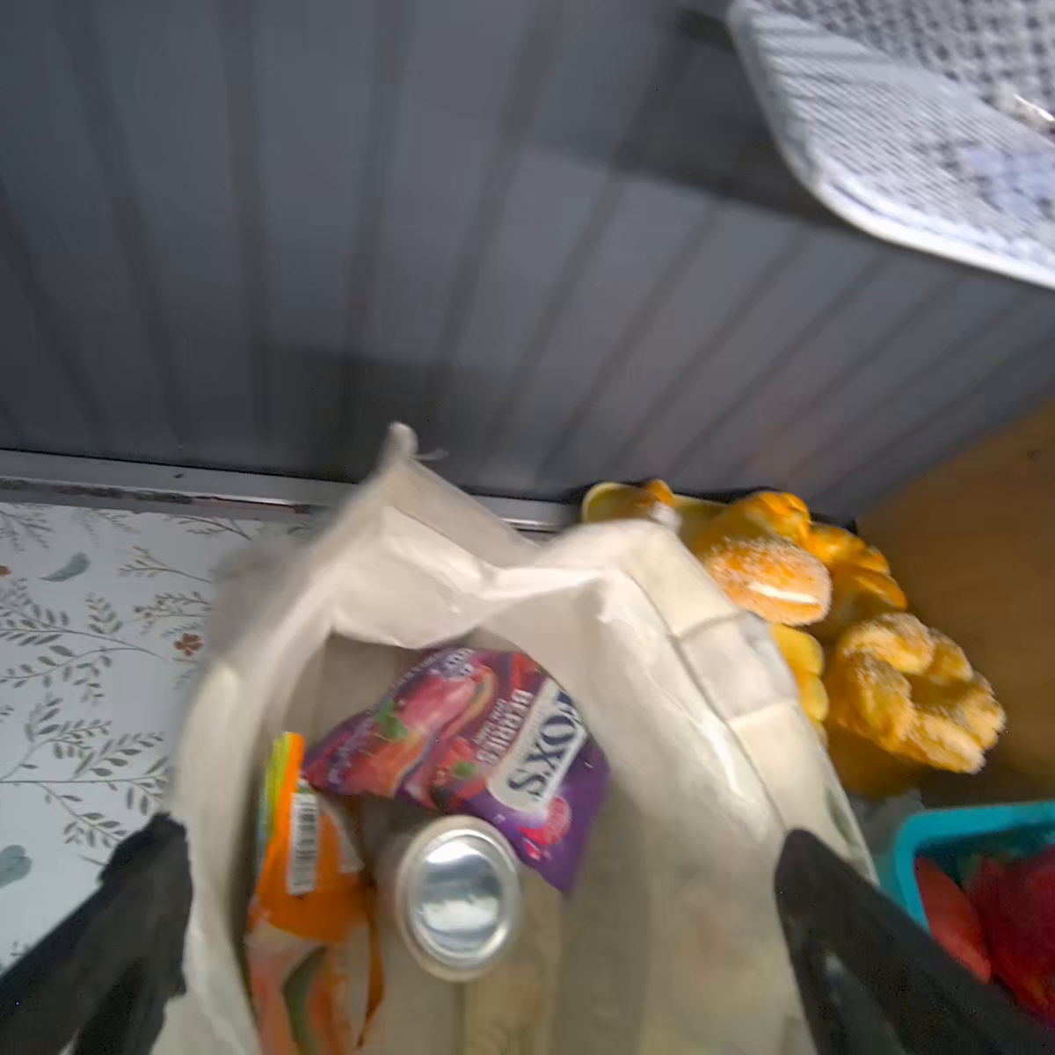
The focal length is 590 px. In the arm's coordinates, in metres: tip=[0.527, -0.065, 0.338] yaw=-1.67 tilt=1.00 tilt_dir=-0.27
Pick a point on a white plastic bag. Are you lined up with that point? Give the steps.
White plastic bag: at (668, 972)
Where the gripper would land if lowered straight down: (352, 879)
Error right in the image ≈ 0.139 m
Error up in the image ≈ -0.036 m
Image right, in the arm's axes = (cos(yaw), sin(yaw)) = (cos(-1.67), sin(-1.67)) = (-0.099, -0.995)
Image up, in the arm's axes = (-sin(yaw), cos(yaw)) = (0.995, -0.099)
Move = error right × image right + error up × image up = 0.139 × (-0.099, -0.995) + (-0.036) × (0.995, -0.099) = (-0.050, -0.135) m
Goal = tip + move = (0.527, -0.065) + (-0.050, -0.135) = (0.477, -0.200) m
Length of the move = √((-0.050)² + (-0.135)²) = 0.144 m
Lined up (within 0.02 m)? 0.144 ≥ 0.02, so no
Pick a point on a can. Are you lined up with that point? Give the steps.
Can: at (446, 869)
Where the gripper would land if lowered straight down: (352, 879)
Error right in the image ≈ 0.034 m
Error up in the image ≈ 0.002 m
Image right, in the arm's axes = (cos(yaw), sin(yaw)) = (cos(-1.67), sin(-1.67)) = (-0.099, -0.995)
Image up, in the arm's axes = (-sin(yaw), cos(yaw)) = (0.995, -0.099)
Move = error right × image right + error up × image up = 0.034 × (-0.099, -0.995) + 0.002 × (0.995, -0.099) = (-0.001, -0.034) m
Goal = tip + move = (0.527, -0.065) + (-0.001, -0.034) = (0.526, -0.099) m
Length of the move = √((-0.001)² + (-0.034)²) = 0.034 m
Lined up (within 0.02 m)? 0.034 ≥ 0.02, so no
